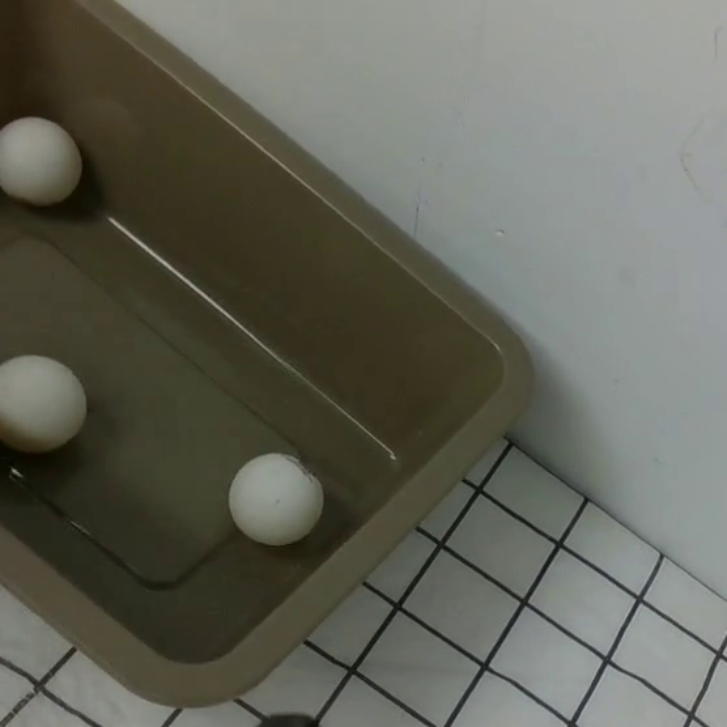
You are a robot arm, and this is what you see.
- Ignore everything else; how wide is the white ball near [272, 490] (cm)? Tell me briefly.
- To grasp the white ball near [272, 490], the gripper must open about 3.9 cm.
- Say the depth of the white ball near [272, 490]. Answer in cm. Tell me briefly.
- Along the camera's viewing axis, the white ball near [272, 490] is 49.7 cm out.
